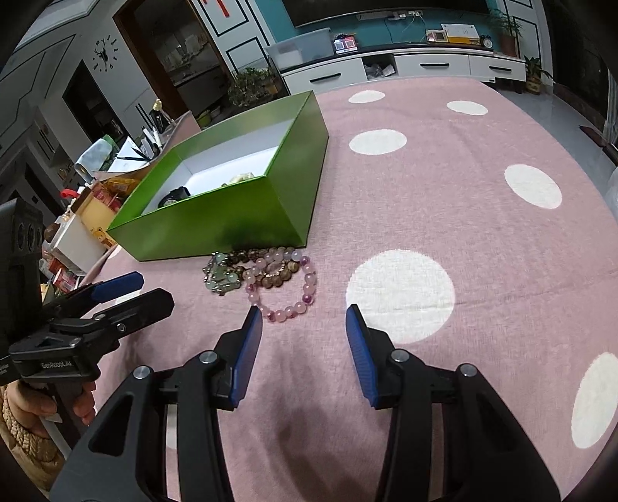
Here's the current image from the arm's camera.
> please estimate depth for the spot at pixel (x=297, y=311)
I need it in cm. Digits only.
16.0
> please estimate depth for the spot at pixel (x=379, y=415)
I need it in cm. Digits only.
10.3
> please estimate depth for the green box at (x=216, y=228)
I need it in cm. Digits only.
19.3
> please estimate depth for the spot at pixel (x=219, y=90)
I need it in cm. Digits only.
291.0
